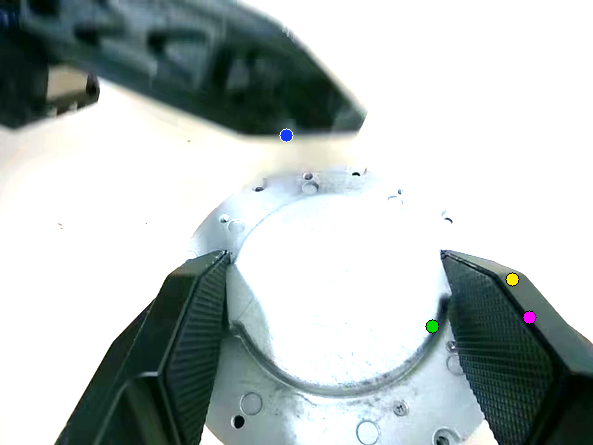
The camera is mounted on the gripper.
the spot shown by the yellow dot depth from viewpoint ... 2.9 in
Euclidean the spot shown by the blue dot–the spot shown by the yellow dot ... 2.7 in
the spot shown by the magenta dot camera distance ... 2.5 in
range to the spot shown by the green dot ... 3.5 in
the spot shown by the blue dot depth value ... 4.2 in
